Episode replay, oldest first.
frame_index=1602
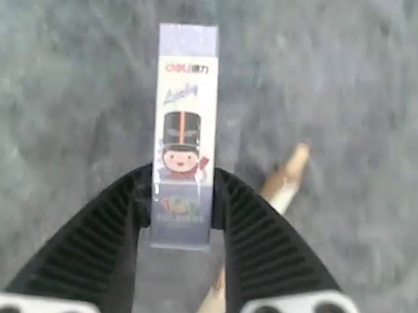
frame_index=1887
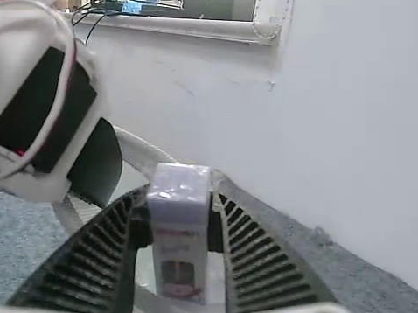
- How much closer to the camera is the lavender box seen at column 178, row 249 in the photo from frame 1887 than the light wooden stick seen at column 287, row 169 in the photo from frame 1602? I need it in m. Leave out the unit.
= 0.040
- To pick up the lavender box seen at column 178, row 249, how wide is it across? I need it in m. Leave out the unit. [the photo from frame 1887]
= 0.018
